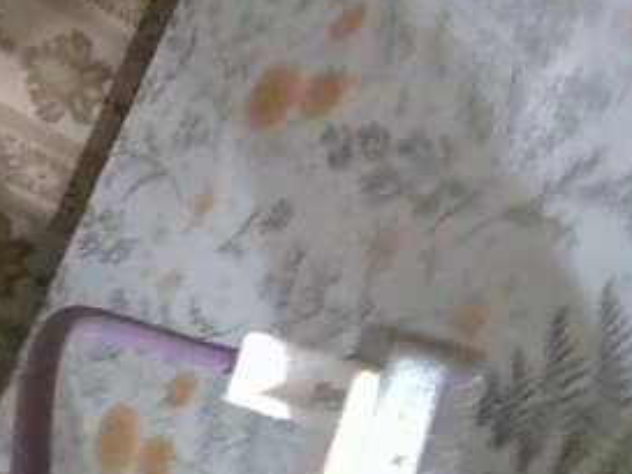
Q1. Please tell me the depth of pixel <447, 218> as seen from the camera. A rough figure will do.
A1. approx. 38 centimeters

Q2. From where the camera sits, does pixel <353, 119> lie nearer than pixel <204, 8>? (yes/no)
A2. yes

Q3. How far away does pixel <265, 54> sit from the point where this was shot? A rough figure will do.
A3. approx. 51 centimeters

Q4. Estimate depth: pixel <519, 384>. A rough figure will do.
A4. approx. 32 centimeters

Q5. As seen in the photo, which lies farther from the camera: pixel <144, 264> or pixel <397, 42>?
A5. pixel <144, 264>

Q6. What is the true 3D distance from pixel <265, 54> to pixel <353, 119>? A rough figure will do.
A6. approx. 10 centimeters

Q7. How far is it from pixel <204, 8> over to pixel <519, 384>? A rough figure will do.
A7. approx. 35 centimeters

